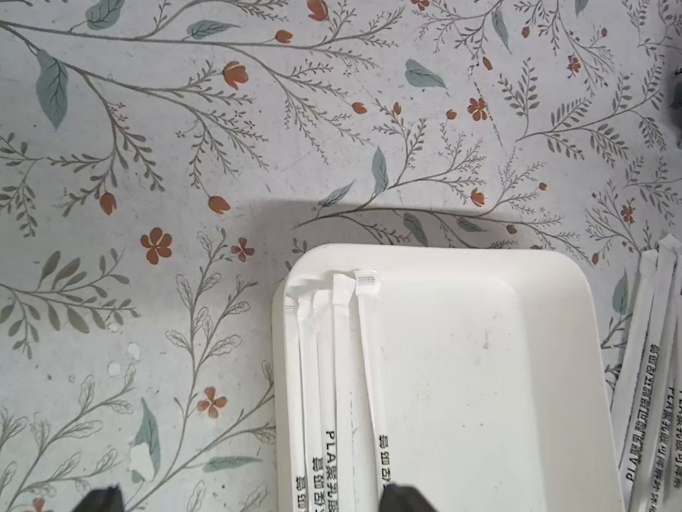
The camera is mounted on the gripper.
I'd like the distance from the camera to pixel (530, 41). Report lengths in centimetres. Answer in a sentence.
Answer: In this image, the depth of pixel (530, 41) is roughly 35.5 centimeters.
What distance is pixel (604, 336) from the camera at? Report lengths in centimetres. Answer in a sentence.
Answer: The estimated depth of pixel (604, 336) from the camera is 33.3 centimeters.
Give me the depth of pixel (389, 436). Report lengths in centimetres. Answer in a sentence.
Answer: Pixel (389, 436) lies at roughly 23.4 centimeters from the camera.
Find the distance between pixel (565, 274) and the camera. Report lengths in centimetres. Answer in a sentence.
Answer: Pixel (565, 274) sits 27.5 centimeters from the camera.
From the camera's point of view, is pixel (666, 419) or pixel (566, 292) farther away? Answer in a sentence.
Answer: In this photo, of pixel (566, 292) and pixel (666, 419), the more distant one is pixel (666, 419).
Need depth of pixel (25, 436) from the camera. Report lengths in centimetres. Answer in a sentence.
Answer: By my estimate, pixel (25, 436) is 17.0 centimeters from the camera.
